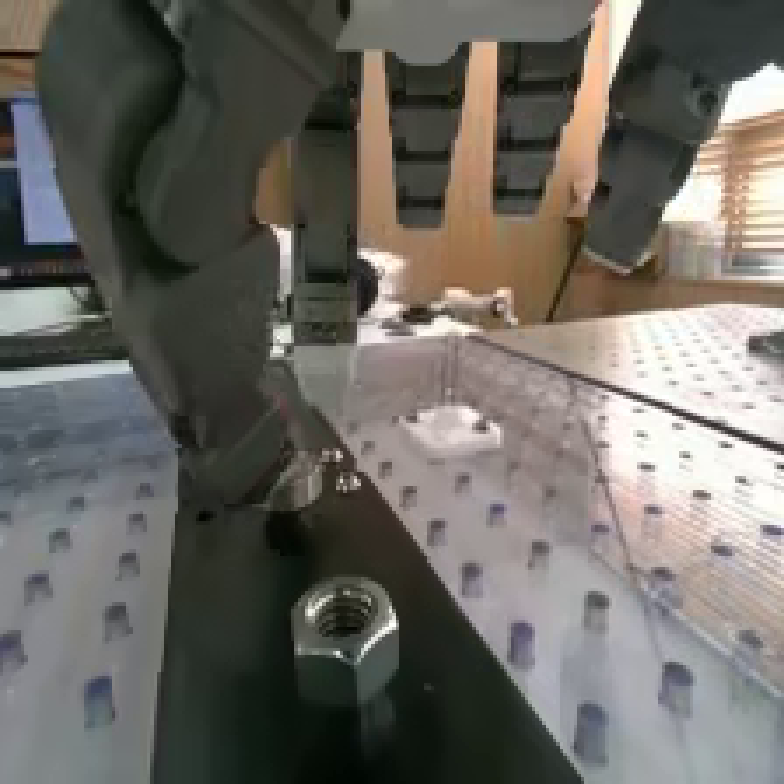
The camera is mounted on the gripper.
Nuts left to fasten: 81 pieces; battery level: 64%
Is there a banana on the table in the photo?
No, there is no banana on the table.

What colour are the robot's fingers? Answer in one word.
Grey

Depth to the black strip at 439,701, please. I need it in centimetres. A rough figure will do. Answer in a sentence.
From the viewpoint of this photo, the black strip at 439,701 is 9cm away.

Give your best guess for how wide the large hex nut at 344,645 is. I need it in centimetres. A rough figure will do. Answer in a sentence.
The large hex nut at 344,645 is roughly 2cm across.

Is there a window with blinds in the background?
Yes, there is a window with blinds on the right side.

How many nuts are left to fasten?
There are 81 nuts left to fasten.

